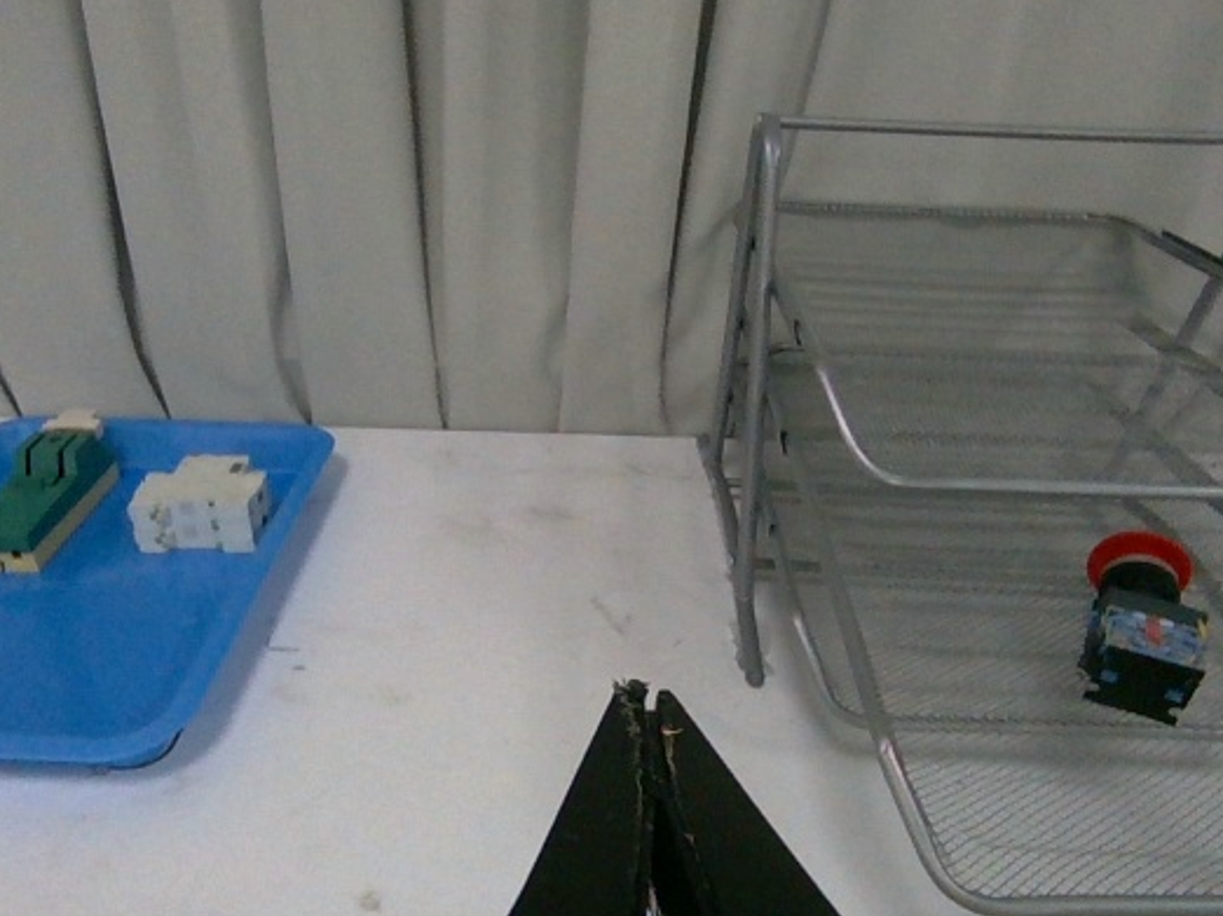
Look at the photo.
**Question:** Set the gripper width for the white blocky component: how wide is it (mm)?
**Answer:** 85

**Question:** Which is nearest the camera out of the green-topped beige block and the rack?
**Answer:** rack

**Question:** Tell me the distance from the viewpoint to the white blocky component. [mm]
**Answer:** 584

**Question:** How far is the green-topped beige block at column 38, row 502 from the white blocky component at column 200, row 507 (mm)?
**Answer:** 110

